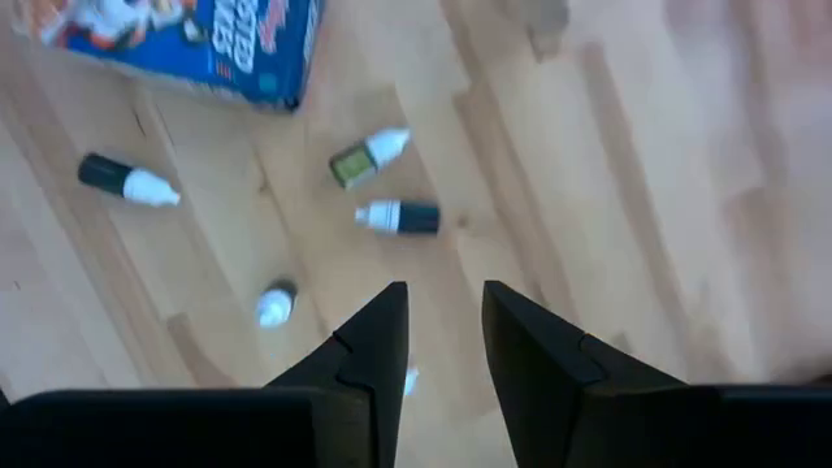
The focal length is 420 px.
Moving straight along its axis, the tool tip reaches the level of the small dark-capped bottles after 132 millimetres.
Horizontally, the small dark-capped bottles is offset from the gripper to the left.
